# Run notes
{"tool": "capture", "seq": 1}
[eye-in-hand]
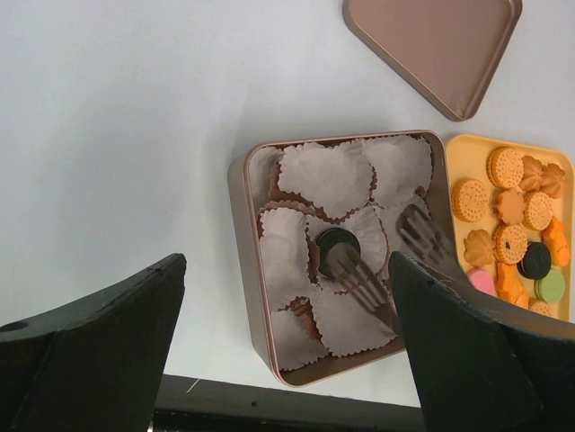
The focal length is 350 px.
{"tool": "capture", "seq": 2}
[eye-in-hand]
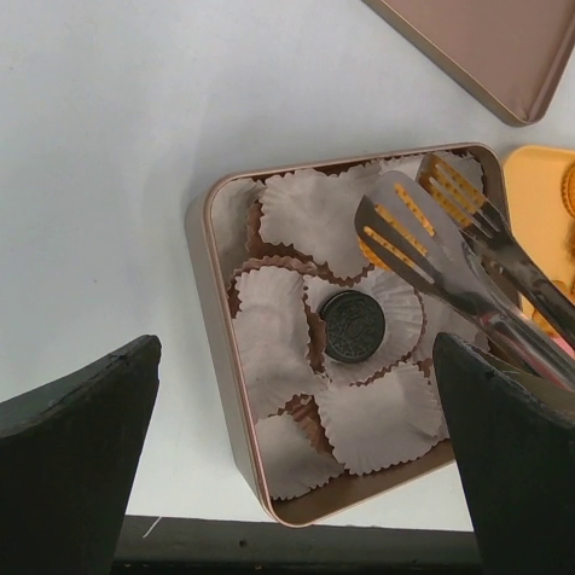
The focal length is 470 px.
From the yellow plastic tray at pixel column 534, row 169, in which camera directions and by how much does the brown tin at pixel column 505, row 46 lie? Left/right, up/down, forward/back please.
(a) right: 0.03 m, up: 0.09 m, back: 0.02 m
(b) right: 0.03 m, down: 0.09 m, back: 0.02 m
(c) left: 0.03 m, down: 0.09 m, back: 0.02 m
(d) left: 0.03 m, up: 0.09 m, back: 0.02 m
d

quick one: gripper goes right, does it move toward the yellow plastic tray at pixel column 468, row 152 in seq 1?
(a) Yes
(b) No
a

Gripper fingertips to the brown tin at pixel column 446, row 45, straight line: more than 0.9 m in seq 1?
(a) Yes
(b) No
b

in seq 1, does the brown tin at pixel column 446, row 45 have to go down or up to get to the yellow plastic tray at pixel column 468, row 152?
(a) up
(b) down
b

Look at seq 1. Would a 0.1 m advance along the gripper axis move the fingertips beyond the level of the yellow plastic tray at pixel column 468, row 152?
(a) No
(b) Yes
a

